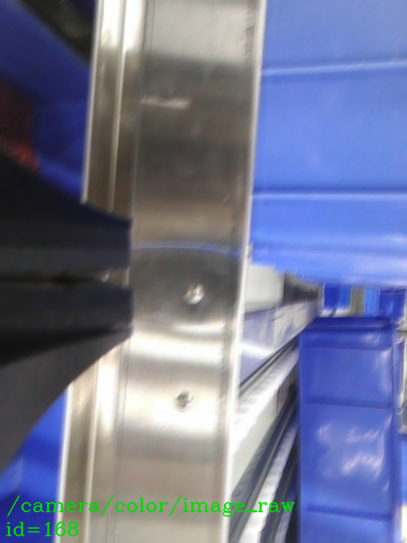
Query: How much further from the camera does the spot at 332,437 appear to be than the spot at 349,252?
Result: Approx. 54cm.
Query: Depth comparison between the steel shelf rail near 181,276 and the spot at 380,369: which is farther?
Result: The spot at 380,369.
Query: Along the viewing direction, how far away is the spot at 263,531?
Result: Approx. 73cm.
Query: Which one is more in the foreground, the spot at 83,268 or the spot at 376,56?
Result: The spot at 83,268.
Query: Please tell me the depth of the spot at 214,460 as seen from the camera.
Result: Approx. 24cm.
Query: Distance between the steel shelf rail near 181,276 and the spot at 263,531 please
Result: Approx. 63cm.
